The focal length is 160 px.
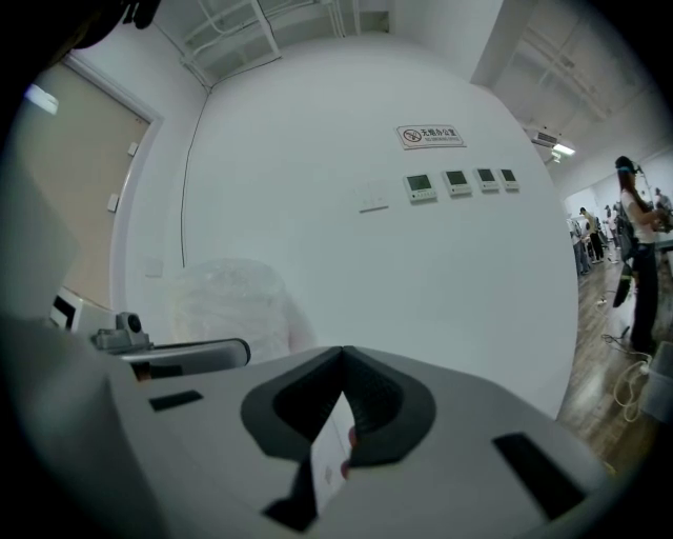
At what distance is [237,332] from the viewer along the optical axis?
241mm

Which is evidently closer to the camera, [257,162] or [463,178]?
[463,178]

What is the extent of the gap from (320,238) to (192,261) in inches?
22.43

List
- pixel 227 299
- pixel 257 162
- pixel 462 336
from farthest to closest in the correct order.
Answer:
pixel 257 162
pixel 462 336
pixel 227 299

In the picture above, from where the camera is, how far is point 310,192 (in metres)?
0.469

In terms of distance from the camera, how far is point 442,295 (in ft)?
1.304

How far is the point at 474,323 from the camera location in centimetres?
37.6

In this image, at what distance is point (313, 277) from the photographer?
0.448m

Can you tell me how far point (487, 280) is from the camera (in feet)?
1.243

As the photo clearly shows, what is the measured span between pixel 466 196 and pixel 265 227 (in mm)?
659

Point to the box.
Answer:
[331, 453]

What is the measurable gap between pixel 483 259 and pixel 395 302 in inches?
12.13

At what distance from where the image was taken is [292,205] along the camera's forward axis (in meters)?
0.474

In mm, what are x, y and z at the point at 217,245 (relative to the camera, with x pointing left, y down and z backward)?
(462, -89, -511)

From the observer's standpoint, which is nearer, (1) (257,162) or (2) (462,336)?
(2) (462,336)

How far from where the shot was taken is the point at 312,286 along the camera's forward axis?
446mm

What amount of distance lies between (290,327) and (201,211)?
637 millimetres

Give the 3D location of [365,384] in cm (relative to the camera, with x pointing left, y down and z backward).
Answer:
(-1.5, 6.5, -7.7)
